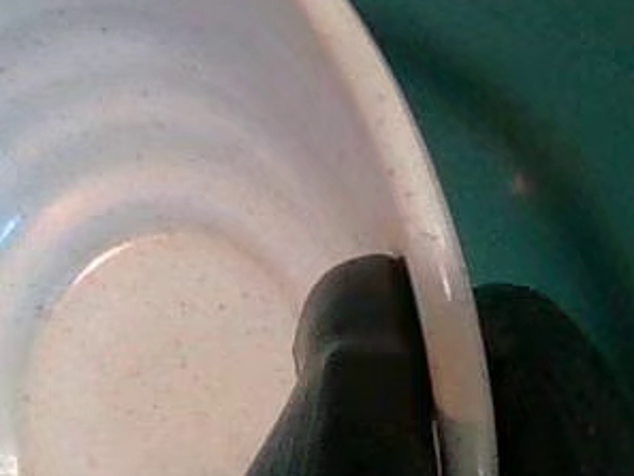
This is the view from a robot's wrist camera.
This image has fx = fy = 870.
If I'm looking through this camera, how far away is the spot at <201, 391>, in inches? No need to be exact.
Maybe 5 in.
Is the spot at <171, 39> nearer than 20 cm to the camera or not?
yes
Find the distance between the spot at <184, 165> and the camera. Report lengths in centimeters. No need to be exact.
It's roughly 13 cm from the lens.
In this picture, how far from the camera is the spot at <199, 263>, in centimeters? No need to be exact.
The spot at <199, 263> sits about 13 cm away.
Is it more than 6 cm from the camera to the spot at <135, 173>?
yes
